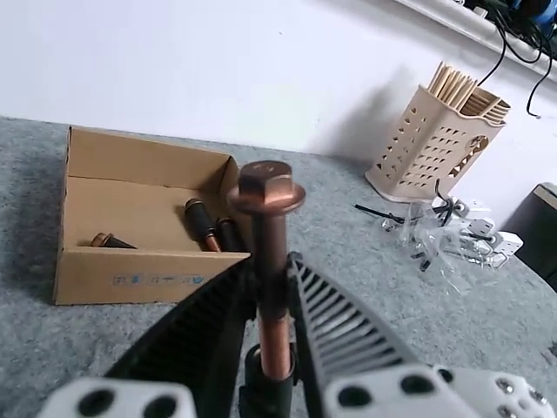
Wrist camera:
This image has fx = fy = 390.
<question>Of the point at (441, 54) and the point at (85, 255), which sits deeper in the scene?</question>
<answer>The point at (441, 54).</answer>
<question>What's the depth of the point at (396, 373) in this frame?</question>
<answer>About 7.9 cm.</answer>
<question>What depth would a depth sensor at the camera report for the point at (360, 150)?</question>
<answer>About 72.5 cm.</answer>
<question>What depth would a depth sensor at the camera report for the point at (36, 338)?</question>
<answer>About 27.1 cm.</answer>
<question>I wonder if the point at (398, 68) is further away from the camera than the point at (42, 124). (yes/no)</question>
<answer>Yes.</answer>
<question>What's the 3D distance the point at (36, 338) to the point at (42, 124)?</question>
<answer>About 29.4 cm.</answer>
<question>What's the straight distance from the point at (441, 54) over to the point at (398, 68)?</question>
<answer>About 8.2 cm.</answer>
